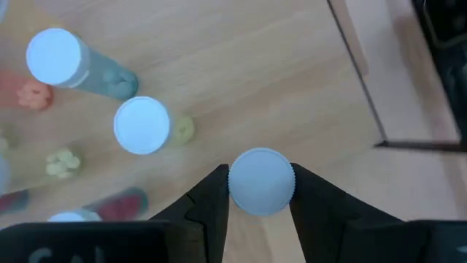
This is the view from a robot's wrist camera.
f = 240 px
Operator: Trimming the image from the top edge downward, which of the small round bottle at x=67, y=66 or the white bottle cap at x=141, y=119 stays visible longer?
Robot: the white bottle cap
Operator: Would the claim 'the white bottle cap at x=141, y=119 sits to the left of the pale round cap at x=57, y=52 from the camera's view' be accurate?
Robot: no
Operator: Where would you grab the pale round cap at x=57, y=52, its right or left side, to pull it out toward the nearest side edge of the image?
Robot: left
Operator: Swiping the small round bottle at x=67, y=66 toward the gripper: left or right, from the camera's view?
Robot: right
